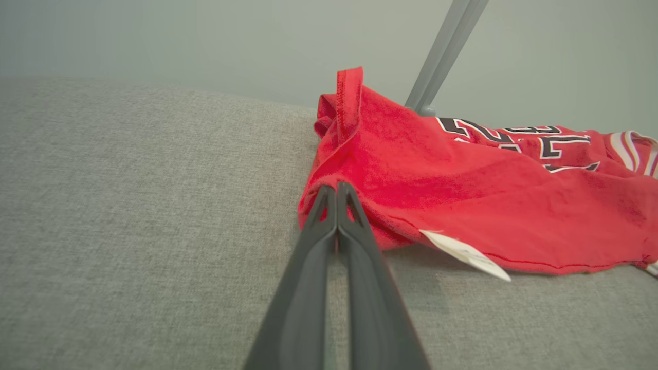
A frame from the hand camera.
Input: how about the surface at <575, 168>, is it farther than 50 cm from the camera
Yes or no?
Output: No
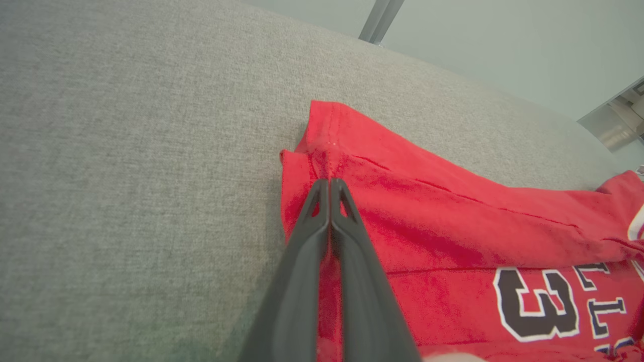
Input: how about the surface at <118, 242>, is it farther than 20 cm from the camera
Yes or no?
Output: No
